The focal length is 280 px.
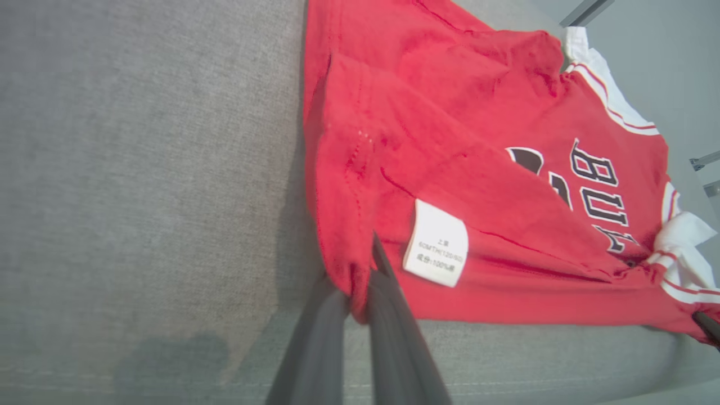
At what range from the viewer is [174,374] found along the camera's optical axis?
10.2 cm

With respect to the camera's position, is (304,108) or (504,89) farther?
(504,89)

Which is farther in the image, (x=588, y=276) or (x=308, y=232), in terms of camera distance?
(x=588, y=276)

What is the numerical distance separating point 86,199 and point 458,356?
183 millimetres

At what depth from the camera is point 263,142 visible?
0.411 ft

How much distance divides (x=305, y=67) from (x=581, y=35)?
1.021ft

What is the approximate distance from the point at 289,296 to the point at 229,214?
0.04 metres

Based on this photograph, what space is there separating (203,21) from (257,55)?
0.095 ft

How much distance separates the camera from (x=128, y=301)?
0.10 meters

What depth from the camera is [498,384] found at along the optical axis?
0.16m

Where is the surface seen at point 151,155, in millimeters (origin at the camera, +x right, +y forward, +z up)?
(-82, 107, 24)

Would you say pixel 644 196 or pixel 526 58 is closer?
pixel 526 58

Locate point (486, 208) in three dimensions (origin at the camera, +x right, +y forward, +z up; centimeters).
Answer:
(6.8, 14.7, 0.4)

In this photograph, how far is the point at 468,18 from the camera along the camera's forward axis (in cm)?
20.8

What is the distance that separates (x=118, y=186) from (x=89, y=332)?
5.3 centimetres

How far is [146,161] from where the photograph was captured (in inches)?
4.18

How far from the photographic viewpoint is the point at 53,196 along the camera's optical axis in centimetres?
9.3

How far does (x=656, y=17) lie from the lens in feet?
2.02

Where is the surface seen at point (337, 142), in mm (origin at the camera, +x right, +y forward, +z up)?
(-8, 103, 28)

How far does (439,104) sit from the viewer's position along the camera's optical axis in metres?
0.16

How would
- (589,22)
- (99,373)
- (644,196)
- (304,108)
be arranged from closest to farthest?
1. (99,373)
2. (304,108)
3. (644,196)
4. (589,22)

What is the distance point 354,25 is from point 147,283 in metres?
0.16

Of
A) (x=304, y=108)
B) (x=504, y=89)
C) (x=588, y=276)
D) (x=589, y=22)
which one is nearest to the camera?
(x=304, y=108)
